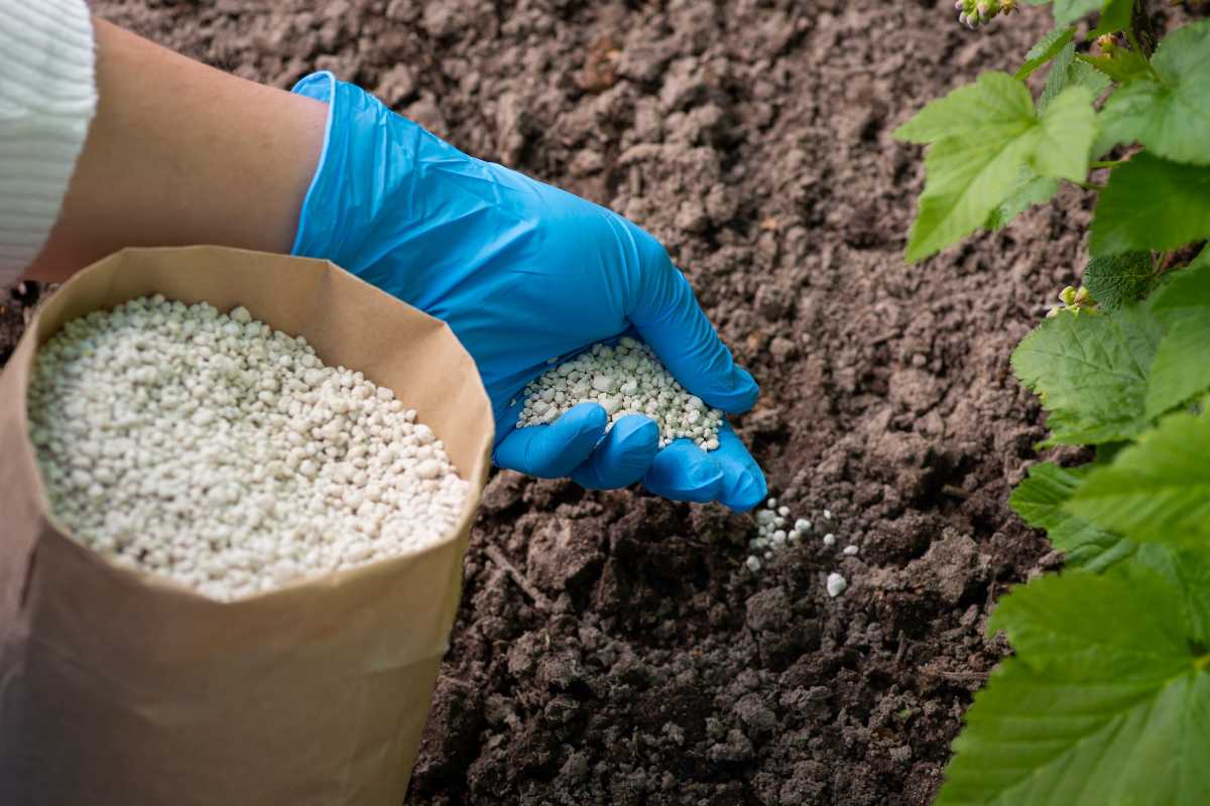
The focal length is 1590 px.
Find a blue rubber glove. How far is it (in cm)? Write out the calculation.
Pixel: (521, 292)
Edge pixels: (296, 90), (764, 492)
Apparent span = sqrt((764 - 296)^2 + (492 - 90)^2) = 617 px
Real span: about 22.1 cm
Depth = focal length * real span / apparent span = 1590 * 22.1 / 617 = 57.0 cm
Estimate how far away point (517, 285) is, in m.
0.56
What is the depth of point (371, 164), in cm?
55.5
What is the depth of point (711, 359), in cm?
59.7
